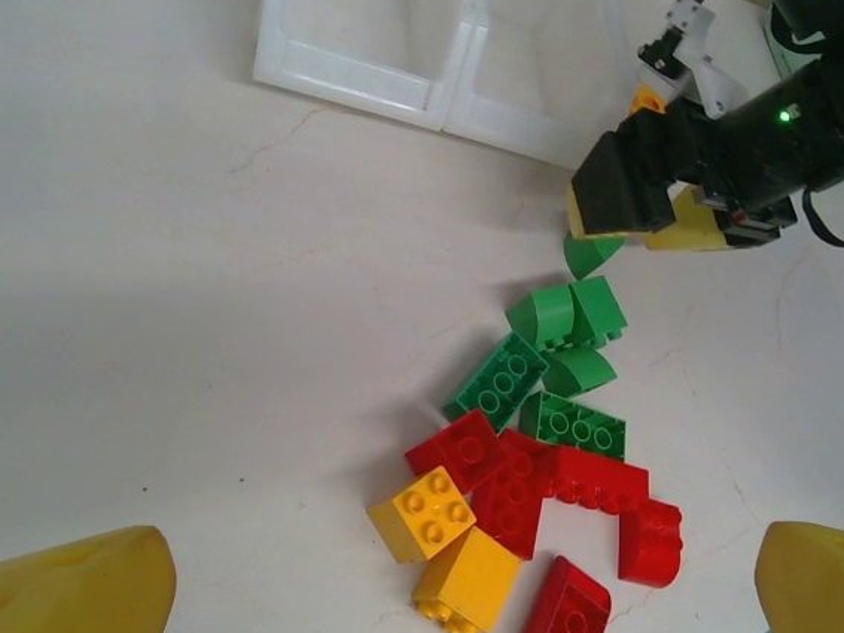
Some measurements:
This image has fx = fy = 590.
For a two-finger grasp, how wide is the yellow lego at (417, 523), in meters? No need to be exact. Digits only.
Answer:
0.03
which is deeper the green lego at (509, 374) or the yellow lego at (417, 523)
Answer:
green lego
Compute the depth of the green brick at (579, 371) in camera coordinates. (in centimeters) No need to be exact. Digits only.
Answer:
35
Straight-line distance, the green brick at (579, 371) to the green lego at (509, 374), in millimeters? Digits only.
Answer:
47
